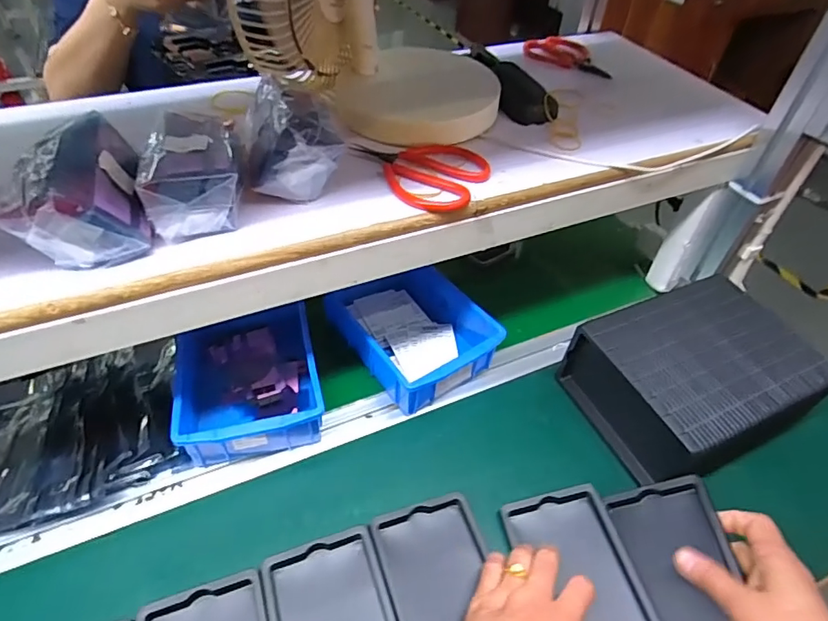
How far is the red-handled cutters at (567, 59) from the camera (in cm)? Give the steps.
Edges: (523, 51), (611, 76)
True span ≈ 11.9 cm
Apparent span = √((611 − 523)² + (76 − 51)²) = 91 px
Focal length ≈ 510 px
Distance = focal length × true span ÷ apparent span = 510 × 11.9 ÷ 91 = 66.7 cm
